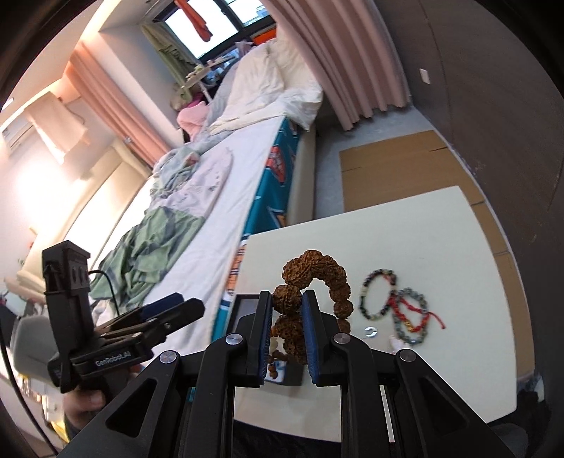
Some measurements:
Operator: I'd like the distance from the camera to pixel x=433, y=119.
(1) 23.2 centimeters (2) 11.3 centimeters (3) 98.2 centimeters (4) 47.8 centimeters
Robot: (3)
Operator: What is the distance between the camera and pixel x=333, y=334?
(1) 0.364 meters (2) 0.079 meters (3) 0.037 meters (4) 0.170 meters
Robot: (2)
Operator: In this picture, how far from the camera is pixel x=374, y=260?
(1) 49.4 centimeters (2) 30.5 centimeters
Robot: (2)
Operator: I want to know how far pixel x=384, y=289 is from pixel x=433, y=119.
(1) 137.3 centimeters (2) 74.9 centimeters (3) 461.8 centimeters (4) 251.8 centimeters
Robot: (1)
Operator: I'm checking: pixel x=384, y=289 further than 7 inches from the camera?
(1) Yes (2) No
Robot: (1)
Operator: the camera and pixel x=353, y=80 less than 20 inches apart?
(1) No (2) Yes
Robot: (1)
